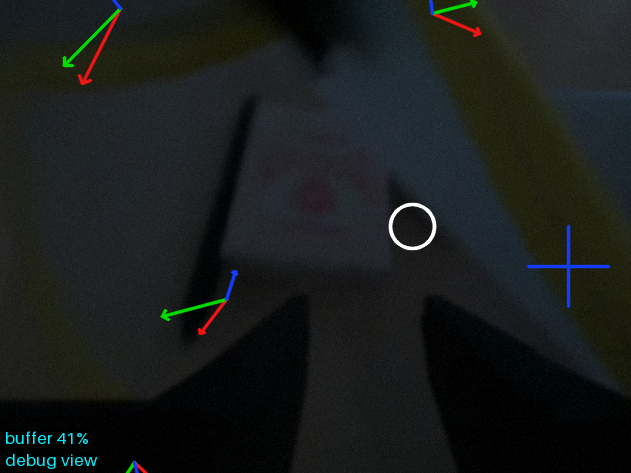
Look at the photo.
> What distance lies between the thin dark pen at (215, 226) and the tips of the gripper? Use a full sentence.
From the fingertips, the distance to the thin dark pen at (215, 226) comes to 11.7 cm.
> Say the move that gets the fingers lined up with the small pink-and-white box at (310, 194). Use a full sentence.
Relative to where the gripper currently aims, the small pink-and-white box at (310, 194) lies 1.7 cm left and 0.2 cm up.
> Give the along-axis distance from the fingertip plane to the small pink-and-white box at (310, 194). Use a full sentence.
The approach-axis offset between the TCP and the small pink-and-white box at (310, 194) is 10.8 cm.
